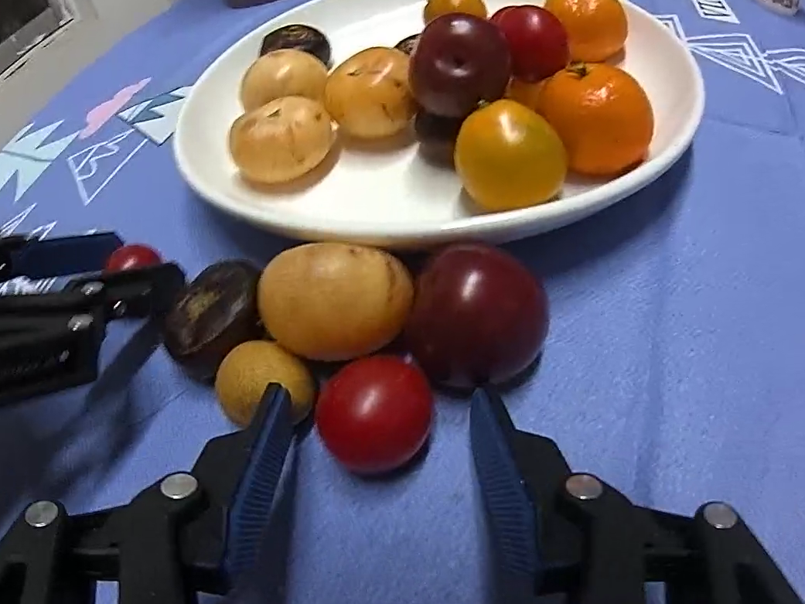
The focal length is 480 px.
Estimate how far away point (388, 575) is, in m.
0.107
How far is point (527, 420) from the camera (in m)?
0.127
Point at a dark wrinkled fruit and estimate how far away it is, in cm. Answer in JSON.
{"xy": [293, 36], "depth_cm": 25.4}
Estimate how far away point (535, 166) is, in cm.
14.2
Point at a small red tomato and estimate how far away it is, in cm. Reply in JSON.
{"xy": [375, 410], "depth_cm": 11.3}
